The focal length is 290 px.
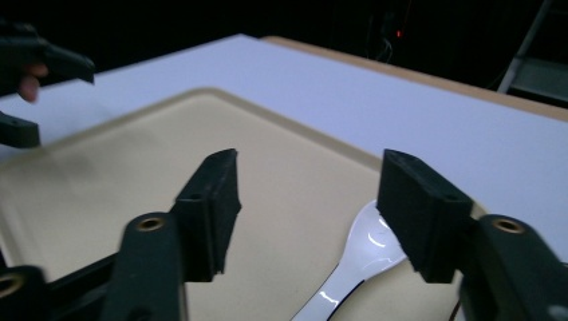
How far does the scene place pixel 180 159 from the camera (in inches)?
11.66

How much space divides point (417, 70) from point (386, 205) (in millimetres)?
1871

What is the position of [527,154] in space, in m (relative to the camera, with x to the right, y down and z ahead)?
(0.251, -0.006, 0.297)

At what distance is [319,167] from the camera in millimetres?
282

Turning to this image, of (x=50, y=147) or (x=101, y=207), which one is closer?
(x=101, y=207)

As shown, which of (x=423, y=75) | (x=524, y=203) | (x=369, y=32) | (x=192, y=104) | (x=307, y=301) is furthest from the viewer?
(x=369, y=32)

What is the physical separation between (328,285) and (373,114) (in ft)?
0.784

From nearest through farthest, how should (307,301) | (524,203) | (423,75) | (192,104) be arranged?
(307,301) < (524,203) < (192,104) < (423,75)

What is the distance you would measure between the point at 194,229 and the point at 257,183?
19.5 cm

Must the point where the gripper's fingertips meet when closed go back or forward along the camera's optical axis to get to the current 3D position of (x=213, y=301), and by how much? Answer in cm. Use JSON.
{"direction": "forward", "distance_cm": 7.1}

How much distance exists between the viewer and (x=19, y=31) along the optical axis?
10.21 inches

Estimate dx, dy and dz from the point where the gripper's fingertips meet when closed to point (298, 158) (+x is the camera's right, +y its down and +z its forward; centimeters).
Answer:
(0.6, -0.8, 18.1)

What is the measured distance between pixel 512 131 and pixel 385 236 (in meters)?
0.237

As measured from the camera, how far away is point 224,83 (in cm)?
44.3

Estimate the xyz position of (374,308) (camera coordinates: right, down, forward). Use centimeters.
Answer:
(5.6, 9.1, 17.8)

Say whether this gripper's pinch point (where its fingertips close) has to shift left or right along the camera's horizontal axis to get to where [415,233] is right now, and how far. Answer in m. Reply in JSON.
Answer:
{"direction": "right", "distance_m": 0.028}

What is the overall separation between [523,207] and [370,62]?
38.2 cm

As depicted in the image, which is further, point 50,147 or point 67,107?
point 67,107

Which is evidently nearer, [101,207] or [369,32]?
[101,207]

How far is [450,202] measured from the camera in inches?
2.75

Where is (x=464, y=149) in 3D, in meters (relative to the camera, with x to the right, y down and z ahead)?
(0.190, -0.012, 0.305)

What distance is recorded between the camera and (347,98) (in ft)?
1.305

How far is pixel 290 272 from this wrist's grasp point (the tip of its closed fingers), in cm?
11.0

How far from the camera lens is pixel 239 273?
0.198m

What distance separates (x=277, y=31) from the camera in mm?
1224

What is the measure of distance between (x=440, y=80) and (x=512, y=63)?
1.229 metres

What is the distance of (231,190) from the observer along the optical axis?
0.089 meters
